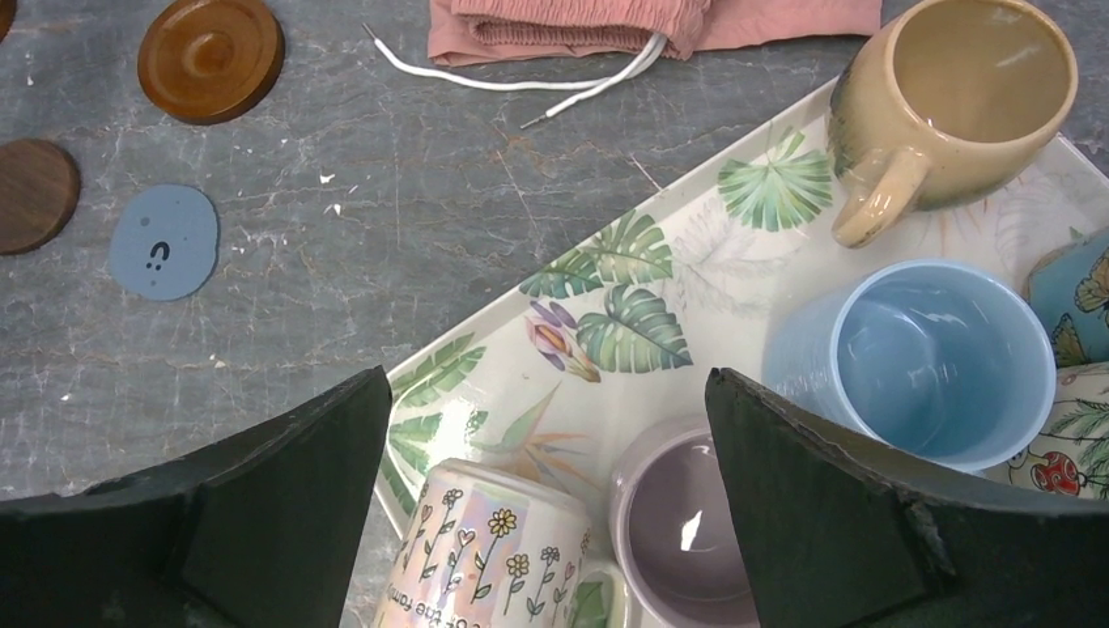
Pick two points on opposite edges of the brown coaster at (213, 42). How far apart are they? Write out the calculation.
Physical size: about 11.1 cm
Edge pixels: (139, 62), (283, 62)
Size in pixels = 283 - 139 = 144 px
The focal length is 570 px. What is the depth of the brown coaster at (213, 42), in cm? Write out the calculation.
Depth = focal length * physical size / size in pixels = 570 * 11.1 / 144 = 43.9 cm
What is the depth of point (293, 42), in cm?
41.8
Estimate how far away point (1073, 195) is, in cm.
32.9
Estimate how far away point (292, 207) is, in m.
0.39
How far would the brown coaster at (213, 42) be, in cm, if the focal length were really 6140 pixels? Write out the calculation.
Depth = focal length * physical size / size in pixels = 6140 * 11.1 / 144 = 473.3 cm
